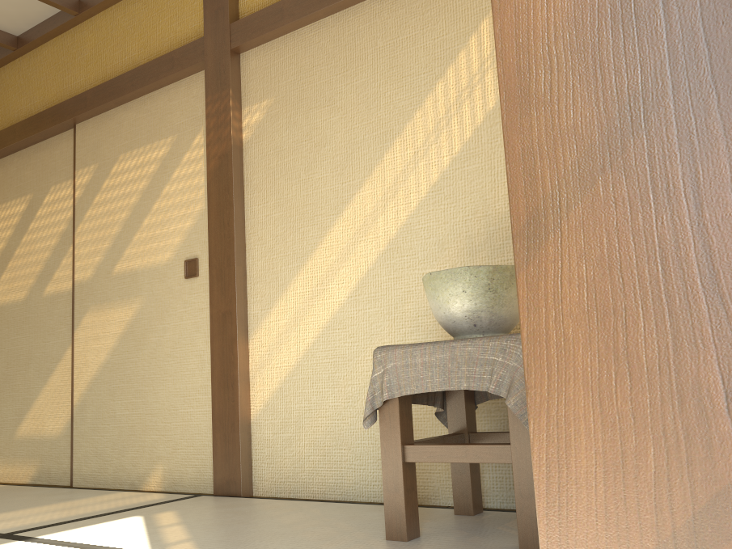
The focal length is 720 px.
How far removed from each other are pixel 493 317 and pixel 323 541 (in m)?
0.88

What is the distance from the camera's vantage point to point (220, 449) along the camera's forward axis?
345 cm

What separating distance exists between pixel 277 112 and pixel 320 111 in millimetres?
277

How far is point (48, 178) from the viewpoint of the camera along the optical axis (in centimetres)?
474

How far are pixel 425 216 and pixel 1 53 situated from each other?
3.73 m

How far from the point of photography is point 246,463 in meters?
3.39

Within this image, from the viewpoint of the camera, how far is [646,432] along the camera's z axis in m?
0.41

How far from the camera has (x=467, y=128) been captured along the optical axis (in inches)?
115

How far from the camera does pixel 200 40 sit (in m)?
3.84

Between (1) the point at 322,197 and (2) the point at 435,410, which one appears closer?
(2) the point at 435,410

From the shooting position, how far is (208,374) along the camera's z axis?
3661 mm

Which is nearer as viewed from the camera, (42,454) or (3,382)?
(42,454)

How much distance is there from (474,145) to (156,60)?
6.87 feet

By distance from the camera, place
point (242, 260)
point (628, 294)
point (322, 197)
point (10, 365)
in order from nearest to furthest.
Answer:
point (628, 294), point (322, 197), point (242, 260), point (10, 365)

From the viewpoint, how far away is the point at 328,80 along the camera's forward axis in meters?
3.38

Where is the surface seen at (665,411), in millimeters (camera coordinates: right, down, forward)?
(169, 77, 404)

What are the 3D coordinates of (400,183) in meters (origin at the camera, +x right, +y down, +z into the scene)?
(0.15, -0.39, 3.08)

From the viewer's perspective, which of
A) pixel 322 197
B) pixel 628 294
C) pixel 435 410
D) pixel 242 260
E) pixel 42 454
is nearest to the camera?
pixel 628 294

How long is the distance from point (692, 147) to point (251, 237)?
10.7 ft

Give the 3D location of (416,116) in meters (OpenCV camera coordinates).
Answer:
(0.22, -0.68, 3.07)

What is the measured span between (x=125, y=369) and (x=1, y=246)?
1692 millimetres

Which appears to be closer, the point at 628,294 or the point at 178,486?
the point at 628,294

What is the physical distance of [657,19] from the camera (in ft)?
1.40
